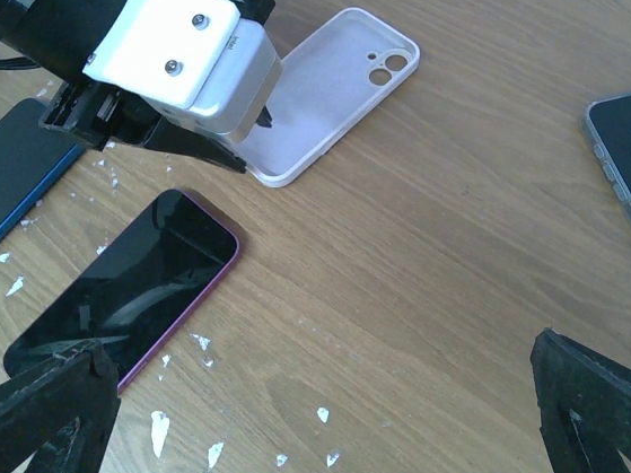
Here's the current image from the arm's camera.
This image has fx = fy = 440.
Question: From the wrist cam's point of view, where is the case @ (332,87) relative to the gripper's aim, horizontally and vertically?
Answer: Right by 7 mm, up by 11 mm

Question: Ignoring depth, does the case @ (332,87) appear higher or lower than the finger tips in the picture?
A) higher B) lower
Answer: A

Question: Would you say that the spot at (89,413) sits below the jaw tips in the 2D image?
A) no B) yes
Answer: B

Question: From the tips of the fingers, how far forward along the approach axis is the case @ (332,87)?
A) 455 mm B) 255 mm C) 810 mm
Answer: B

